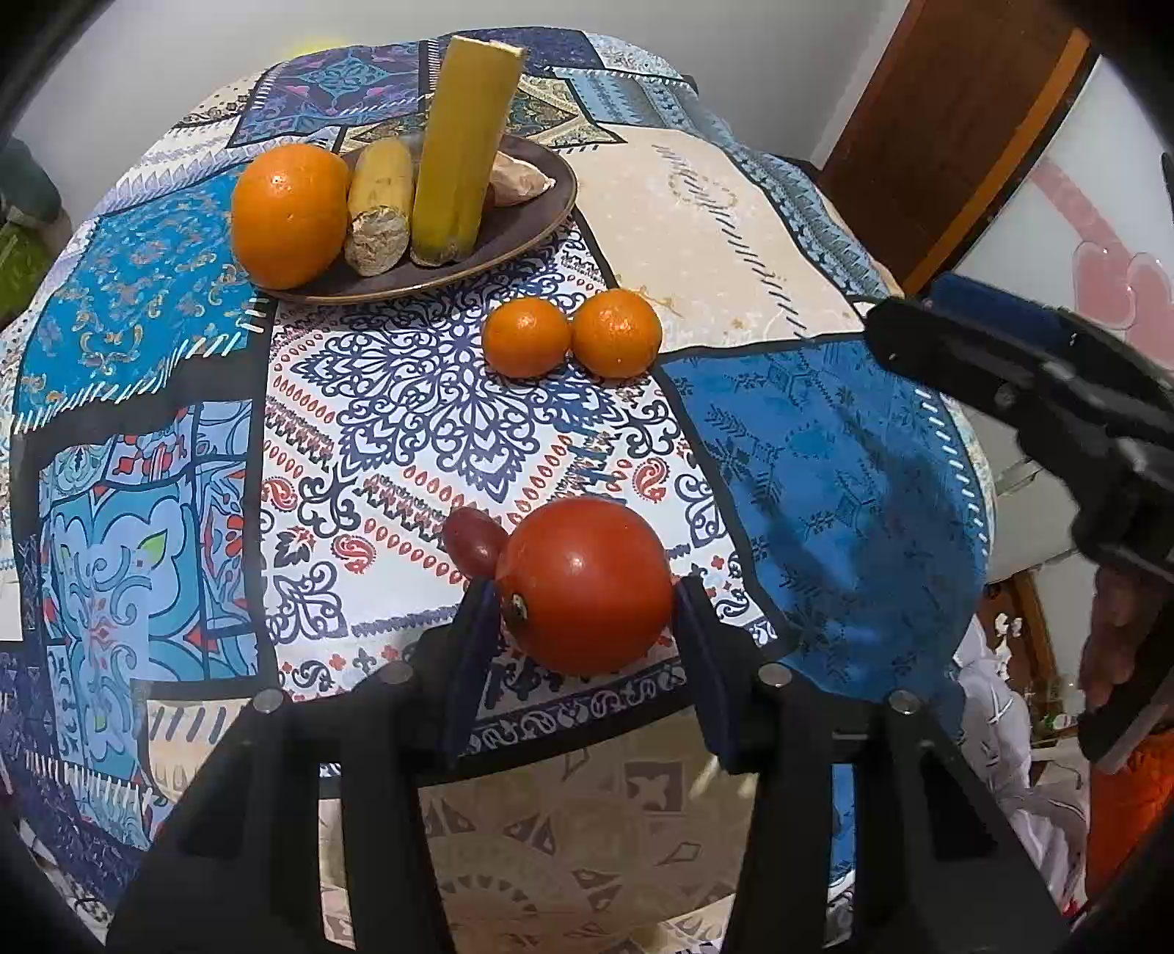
the red tomato, width
(in centimetres) Answer: 3.9 cm
Is it the red tomato or the yellow-green stalk that's farther from the camera? Answer: the yellow-green stalk
Find the distance between the brown plate and the camera. (in centimetres) Answer: 20.3 cm
what is distance of the small dark red fruit to the camera
(in centimetres) Answer: 13.4 cm
